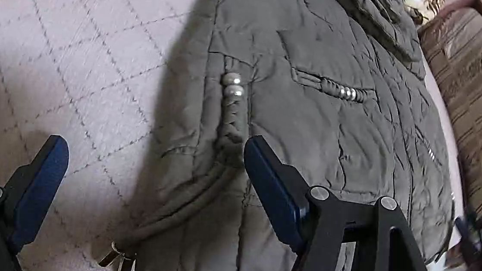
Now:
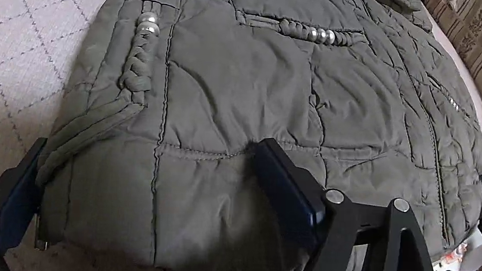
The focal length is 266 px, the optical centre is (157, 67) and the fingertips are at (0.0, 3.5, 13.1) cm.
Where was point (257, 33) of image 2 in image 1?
[307, 92]
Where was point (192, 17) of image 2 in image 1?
[265, 78]
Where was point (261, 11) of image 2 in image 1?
[309, 69]
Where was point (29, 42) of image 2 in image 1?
[107, 75]
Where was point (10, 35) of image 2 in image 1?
[84, 63]
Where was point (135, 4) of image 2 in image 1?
[219, 60]
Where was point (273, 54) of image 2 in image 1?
[318, 115]
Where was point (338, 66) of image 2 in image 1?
[357, 124]
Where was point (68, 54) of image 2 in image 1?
[150, 94]
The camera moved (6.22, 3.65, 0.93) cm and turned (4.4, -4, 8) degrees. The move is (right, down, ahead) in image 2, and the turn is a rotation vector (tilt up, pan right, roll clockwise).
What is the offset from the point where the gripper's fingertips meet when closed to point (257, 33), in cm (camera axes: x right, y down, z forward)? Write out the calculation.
Match in image 1: (307, 92)
Lens distortion: too large to triangulate
Depth by eye: about 14.9 cm
Right of the camera: about 5.9 cm
Down from the camera: about -2.0 cm
Offset = (right, down, depth) - fingertips = (5.9, -2.0, 14.9) - (0.0, 3.5, 13.1) = (5.9, -5.5, 1.8) cm
Between the fingers? no
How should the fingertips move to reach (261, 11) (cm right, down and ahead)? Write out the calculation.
Match in image 1: (309, 69)
Lens distortion: too large to triangulate
Depth by eye: about 16.7 cm
Right of the camera: about 7.0 cm
Down from the camera: about -3.7 cm
Offset = (right, down, depth) - fingertips = (7.0, -3.7, 16.7) - (0.0, 3.5, 13.1) = (7.0, -7.2, 3.6) cm
Between the fingers? no
